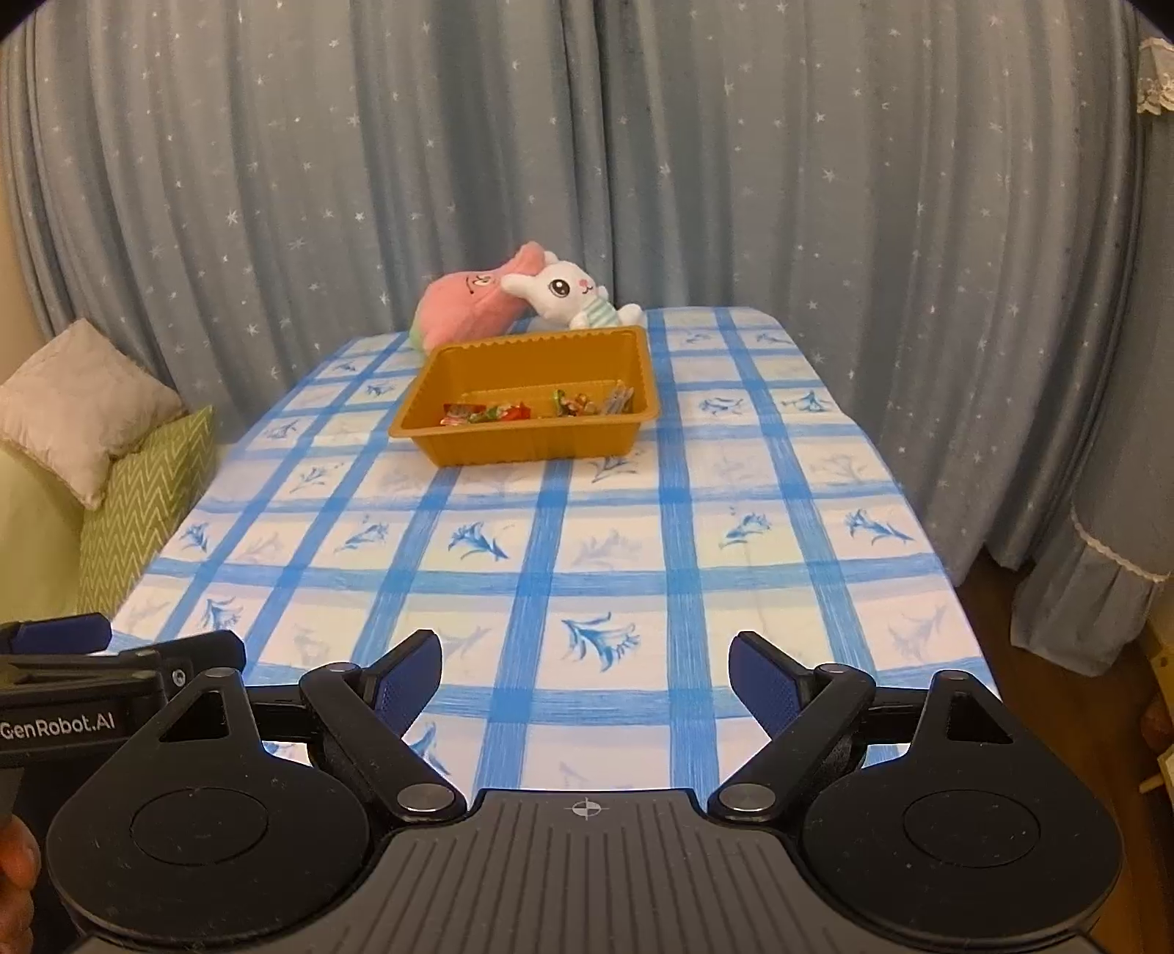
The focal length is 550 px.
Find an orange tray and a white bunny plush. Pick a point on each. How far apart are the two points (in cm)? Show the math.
Orange tray: at (515, 369), depth ≈ 67.3 cm
White bunny plush: at (564, 296), depth ≈ 69.6 cm
Difference across the image ≈ 12.4 cm
Depth difference = 69.6 − 67.3 = 2.3 cm
Total distance = √(difference across the image² + depth difference²) = √(12.4² + 2.3²) = 12.6 cm
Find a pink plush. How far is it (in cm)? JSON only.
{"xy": [462, 306], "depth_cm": 73.2}
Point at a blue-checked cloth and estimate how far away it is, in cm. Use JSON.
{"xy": [585, 594], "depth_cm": 41.3}
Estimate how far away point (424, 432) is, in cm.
51.7
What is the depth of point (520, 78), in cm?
67.0
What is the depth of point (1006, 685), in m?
1.009
